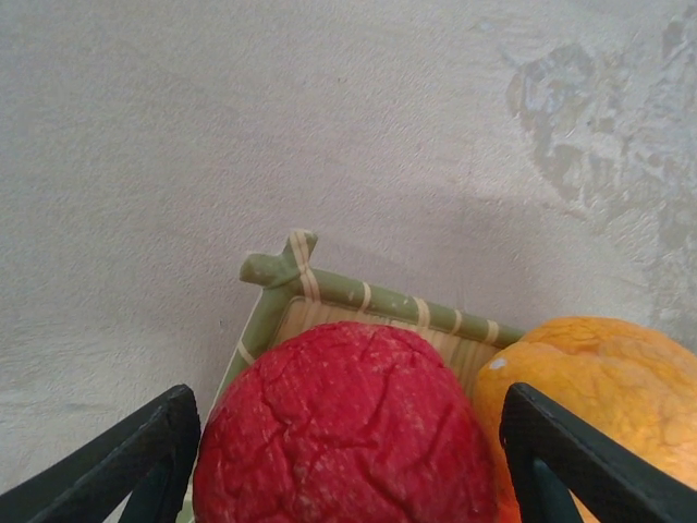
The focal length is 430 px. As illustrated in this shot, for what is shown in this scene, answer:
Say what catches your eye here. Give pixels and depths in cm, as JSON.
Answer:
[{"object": "wrinkled red fruit", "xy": [328, 459], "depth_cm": 7.2}, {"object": "orange fruit", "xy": [599, 381], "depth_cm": 10.5}, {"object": "bare tabletop", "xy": [328, 131], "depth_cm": 15.4}]

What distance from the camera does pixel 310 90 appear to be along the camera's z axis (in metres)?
0.154

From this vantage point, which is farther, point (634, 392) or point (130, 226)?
point (130, 226)

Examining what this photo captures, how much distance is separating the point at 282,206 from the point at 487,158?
0.088 meters

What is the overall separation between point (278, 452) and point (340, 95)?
12.6cm

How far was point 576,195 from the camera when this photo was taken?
0.610ft

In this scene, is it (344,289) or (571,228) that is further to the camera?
(571,228)

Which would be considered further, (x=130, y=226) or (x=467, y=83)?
(x=467, y=83)

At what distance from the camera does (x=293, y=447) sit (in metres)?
0.075

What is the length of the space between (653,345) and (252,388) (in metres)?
0.109

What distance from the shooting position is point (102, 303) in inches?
5.00

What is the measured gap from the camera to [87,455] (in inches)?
2.55

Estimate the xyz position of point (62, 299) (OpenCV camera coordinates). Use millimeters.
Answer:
(-83, 12, 124)

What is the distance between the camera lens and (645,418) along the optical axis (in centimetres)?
9.8

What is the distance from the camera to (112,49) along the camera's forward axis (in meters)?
0.136

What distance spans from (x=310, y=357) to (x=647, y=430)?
0.080 meters

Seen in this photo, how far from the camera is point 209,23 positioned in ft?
0.478

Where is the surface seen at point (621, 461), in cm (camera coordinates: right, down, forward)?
(4.2, 3.1, 6.3)
